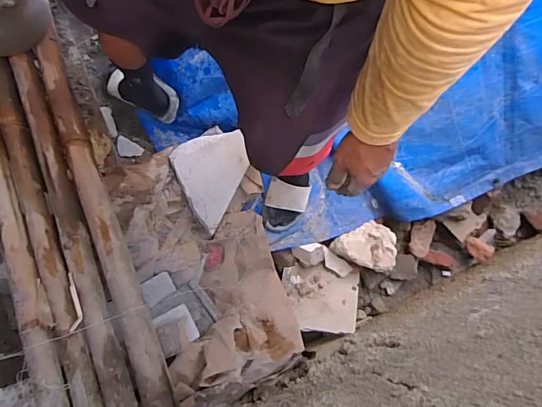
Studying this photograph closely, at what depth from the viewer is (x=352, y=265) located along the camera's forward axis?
113.7 centimetres

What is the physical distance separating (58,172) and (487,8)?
0.747 meters

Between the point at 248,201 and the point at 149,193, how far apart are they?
270mm

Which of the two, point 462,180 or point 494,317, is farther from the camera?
point 462,180

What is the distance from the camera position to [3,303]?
1.026 metres

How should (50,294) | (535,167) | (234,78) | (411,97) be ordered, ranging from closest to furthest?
1. (411,97)
2. (234,78)
3. (50,294)
4. (535,167)

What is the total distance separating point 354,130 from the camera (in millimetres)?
504

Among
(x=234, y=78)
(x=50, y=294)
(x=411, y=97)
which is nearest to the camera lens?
(x=411, y=97)

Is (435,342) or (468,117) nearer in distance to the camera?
(435,342)

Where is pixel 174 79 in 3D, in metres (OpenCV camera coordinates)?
(-0.256, -0.327, 1.117)

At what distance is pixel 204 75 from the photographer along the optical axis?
109.3 centimetres

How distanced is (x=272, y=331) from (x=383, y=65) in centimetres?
75.2

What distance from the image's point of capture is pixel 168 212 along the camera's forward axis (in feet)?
3.598

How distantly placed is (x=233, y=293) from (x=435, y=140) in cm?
68.6

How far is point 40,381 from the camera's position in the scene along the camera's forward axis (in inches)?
26.50

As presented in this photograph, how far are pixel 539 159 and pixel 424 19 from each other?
1128mm

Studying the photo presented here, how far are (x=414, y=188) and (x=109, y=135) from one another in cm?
84.2

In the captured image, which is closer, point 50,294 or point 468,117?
point 50,294

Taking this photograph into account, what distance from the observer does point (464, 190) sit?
4.094ft

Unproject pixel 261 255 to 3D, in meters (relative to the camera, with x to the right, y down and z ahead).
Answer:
(-0.025, 0.130, 1.079)

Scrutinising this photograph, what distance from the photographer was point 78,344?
0.715m

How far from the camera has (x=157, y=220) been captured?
1.083 meters

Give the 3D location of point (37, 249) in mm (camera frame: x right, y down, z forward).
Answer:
(-426, 83, 748)
